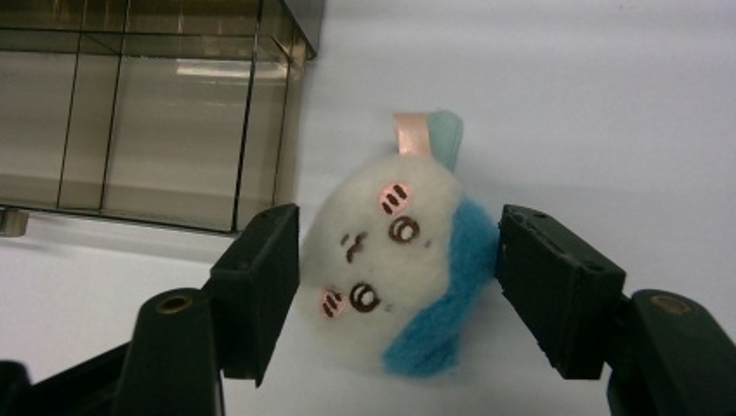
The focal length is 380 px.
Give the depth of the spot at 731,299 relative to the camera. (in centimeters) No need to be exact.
Its depth is about 11 cm.
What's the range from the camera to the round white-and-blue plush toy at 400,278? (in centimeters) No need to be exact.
Roughly 10 cm.
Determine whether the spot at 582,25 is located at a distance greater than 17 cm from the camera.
no
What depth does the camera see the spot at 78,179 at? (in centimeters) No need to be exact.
About 15 cm.
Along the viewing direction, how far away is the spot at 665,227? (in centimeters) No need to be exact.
It's 12 cm away.
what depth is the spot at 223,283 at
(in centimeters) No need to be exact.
6 cm or so.
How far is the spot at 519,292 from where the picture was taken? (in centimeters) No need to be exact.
The spot at 519,292 sits about 8 cm away.
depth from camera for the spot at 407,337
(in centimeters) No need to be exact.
About 10 cm.
